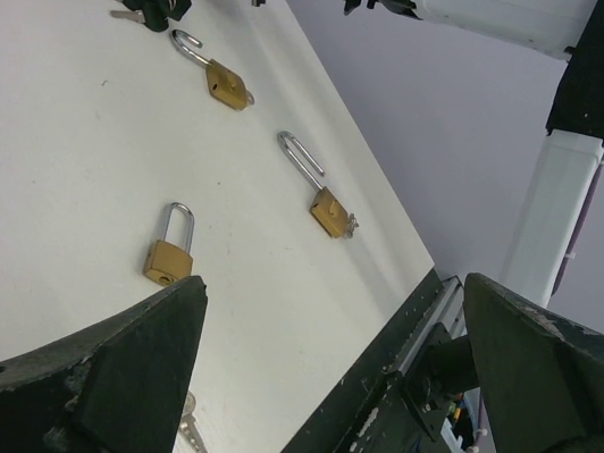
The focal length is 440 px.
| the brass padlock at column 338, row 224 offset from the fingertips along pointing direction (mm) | 252 |
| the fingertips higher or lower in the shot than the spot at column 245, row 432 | higher |
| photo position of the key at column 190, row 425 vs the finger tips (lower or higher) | lower |
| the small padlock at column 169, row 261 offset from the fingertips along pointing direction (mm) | 90 |
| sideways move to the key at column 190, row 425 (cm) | left by 8.7 |
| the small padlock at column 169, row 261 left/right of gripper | left |
